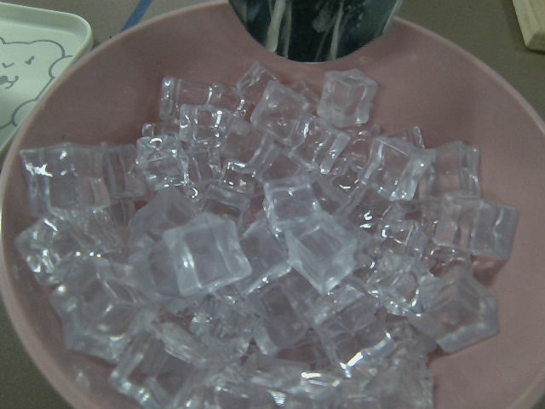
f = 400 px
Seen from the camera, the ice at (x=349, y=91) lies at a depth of 8.1 in.
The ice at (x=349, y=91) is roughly 1.1 in across.
